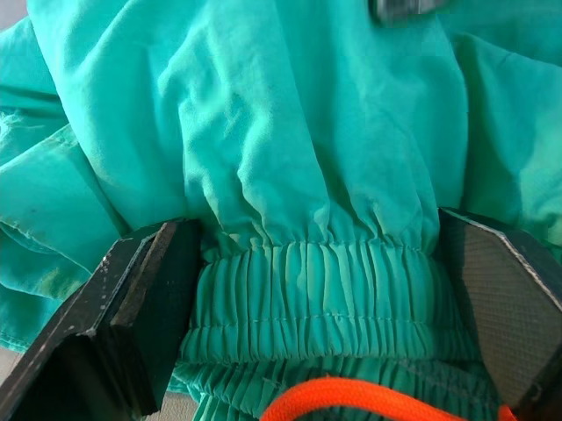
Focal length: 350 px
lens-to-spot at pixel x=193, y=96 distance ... 77mm
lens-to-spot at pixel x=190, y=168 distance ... 80mm
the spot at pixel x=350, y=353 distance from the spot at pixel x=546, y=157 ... 67mm
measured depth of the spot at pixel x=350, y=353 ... 68mm
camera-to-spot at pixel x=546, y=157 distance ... 83mm
